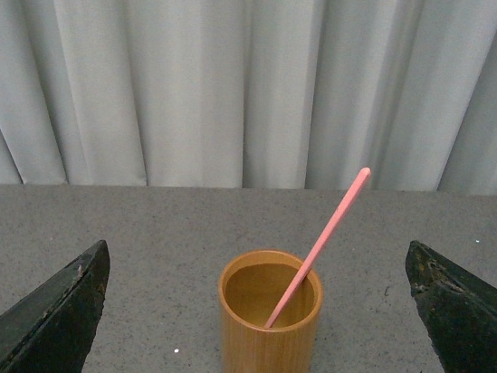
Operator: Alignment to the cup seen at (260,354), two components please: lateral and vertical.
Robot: right by 0.021 m, then down by 0.187 m
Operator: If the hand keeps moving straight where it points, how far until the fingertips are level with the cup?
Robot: 0.089 m
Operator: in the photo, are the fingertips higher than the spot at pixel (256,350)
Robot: yes
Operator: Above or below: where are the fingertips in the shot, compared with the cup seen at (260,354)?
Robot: above
